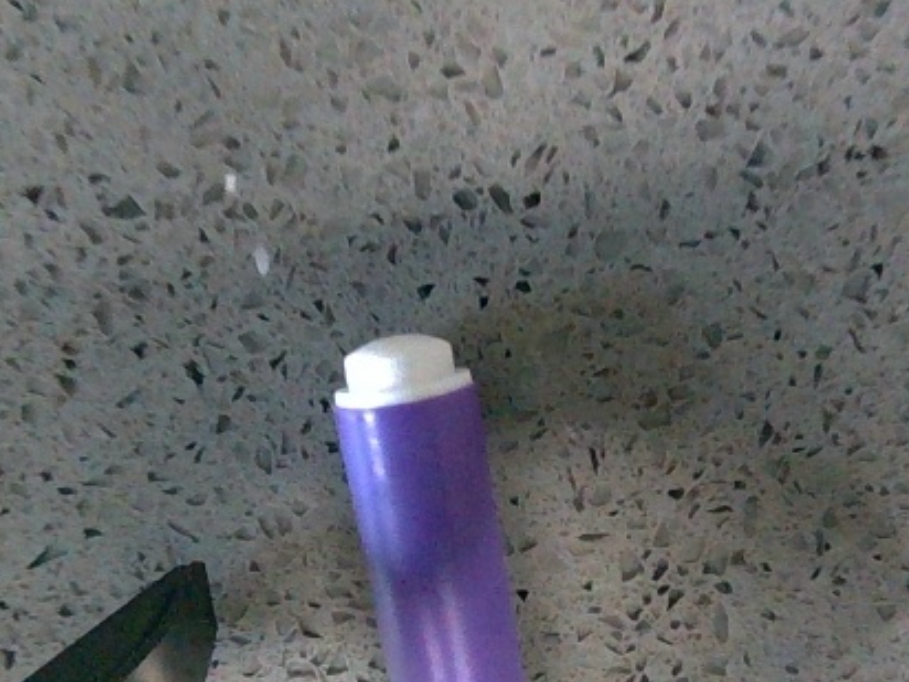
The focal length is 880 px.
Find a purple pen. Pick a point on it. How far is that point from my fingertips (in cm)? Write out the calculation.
Where the fingertips would meet: pixel (557, 602), depth: about 10.2 cm
Purple pen: pixel (409, 409), depth: about 9.0 cm
Forward = object depth - fingertip depth = 9.0 - 10.2 = -1.2 cm
Right of the fingertips: about -1.6 cm
Down from the fingertips: about -2.2 cm
Straight-line distance = sqrt(forward^2 + right^2 + down^2) = sqrt((-1.2)^2 + (-1.6)^2 + (-2.2)^2) = 3.0 cm
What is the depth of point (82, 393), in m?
0.101
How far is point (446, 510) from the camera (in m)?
0.092
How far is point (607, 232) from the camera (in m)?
0.099
